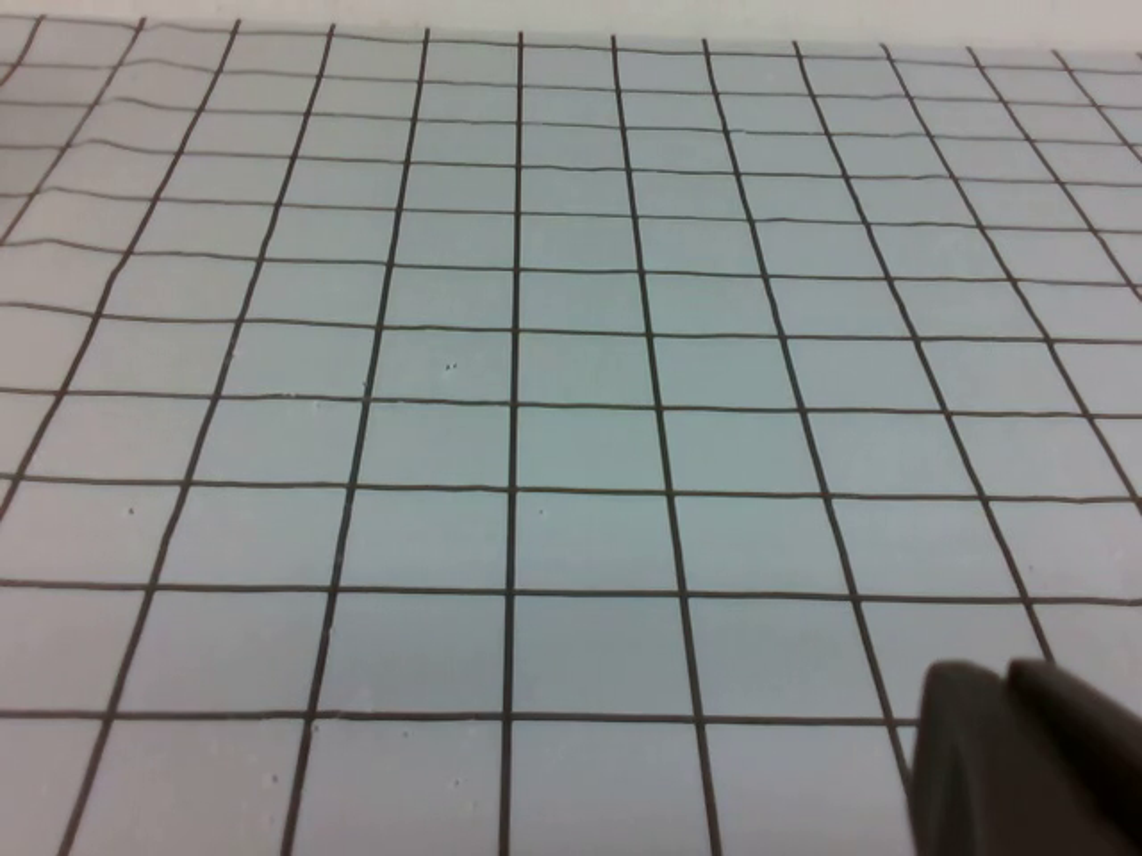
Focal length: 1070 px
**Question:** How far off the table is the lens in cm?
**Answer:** About 26.4 cm.

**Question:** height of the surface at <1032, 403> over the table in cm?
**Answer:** About 0.0 cm.

